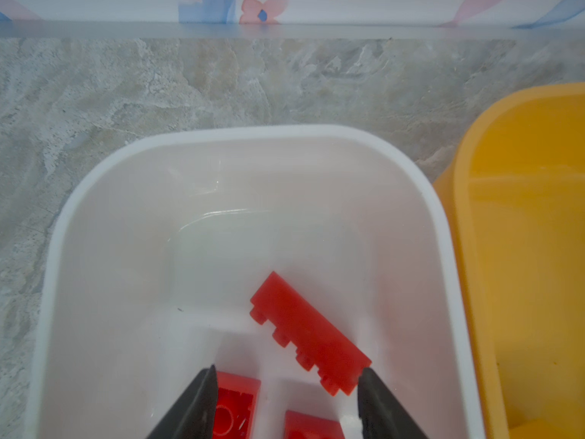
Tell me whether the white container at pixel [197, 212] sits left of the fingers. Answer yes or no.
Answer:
yes
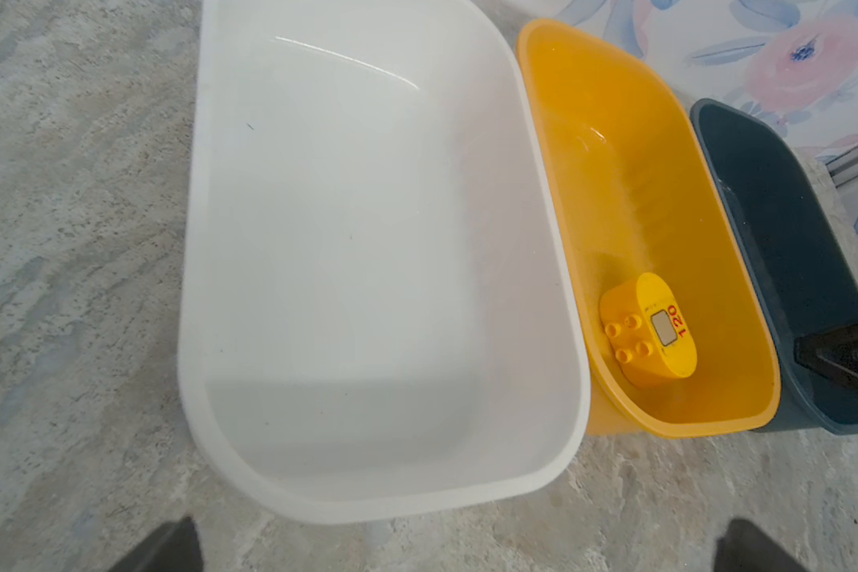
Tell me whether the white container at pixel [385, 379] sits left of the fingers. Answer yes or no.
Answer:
yes
